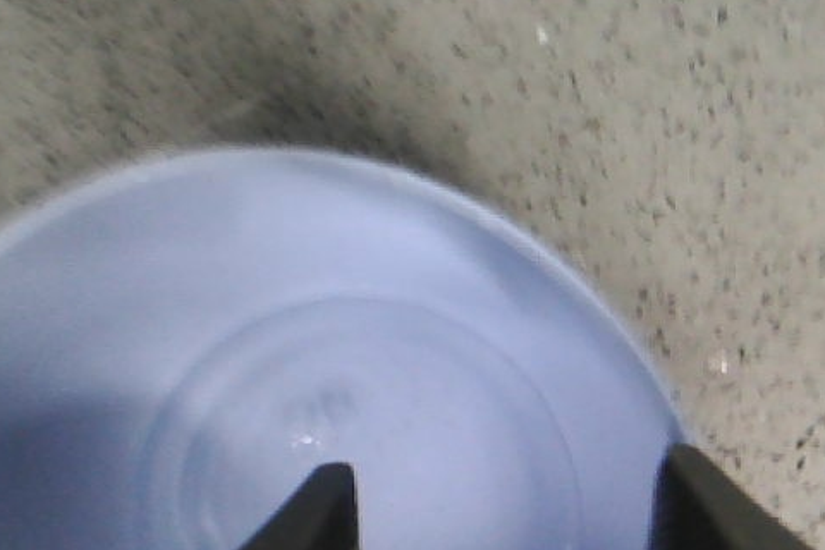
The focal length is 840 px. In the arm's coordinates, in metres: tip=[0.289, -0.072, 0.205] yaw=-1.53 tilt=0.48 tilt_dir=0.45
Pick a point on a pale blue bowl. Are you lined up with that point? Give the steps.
Pale blue bowl: pixel (160, 339)
Going straight down, the gripper lands at: (581, 447)
Offset right in the image ~ -0.090 m
Offset up in the image ~ 0.028 m
Image right, in the arm's axes = (cos(yaw), sin(yaw)) = (cos(-1.53), sin(-1.53)) = (0.041, -0.999)
Image up, in the arm's axes = (-sin(yaw), cos(yaw)) = (0.999, 0.041)
Move = offset right * image right + offset up * image up = -0.090 * (0.041, -0.999) + 0.028 * (0.999, 0.041) = (0.024, 0.091) m
New position = tip + move = (0.289, -0.072) + (0.024, 0.091) = (0.313, 0.019) m
Length of the move = sqrt(0.024**2 + 0.091**2) = 0.094 m
Lined up (within 0.02 m)? 0.094 >= 0.02, so no
